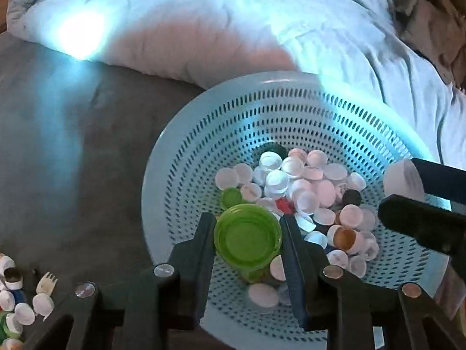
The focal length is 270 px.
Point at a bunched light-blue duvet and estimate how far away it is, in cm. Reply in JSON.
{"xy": [250, 6], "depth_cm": 52.0}
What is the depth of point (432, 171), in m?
0.12
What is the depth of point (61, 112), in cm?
42.7
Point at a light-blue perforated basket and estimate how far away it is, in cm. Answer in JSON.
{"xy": [185, 152], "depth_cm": 30.9}
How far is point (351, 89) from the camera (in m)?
0.36
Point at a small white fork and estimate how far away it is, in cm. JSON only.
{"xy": [47, 284], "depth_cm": 24.4}
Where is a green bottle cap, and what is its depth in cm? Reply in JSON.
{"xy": [248, 236], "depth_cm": 11.3}
